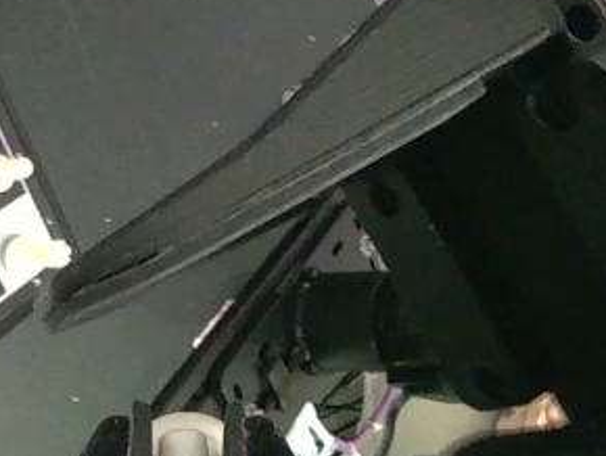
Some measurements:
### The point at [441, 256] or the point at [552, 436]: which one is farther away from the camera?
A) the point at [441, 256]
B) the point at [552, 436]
A

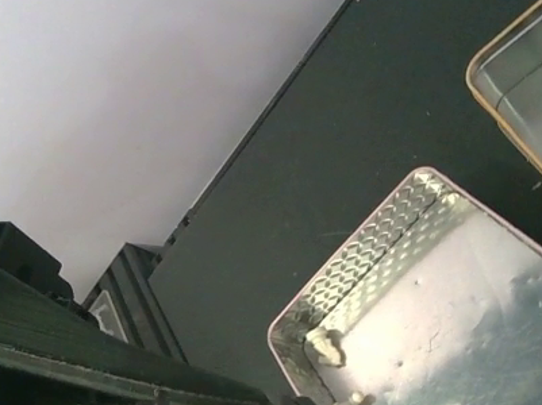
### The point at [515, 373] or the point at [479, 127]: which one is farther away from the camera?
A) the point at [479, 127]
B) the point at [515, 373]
A

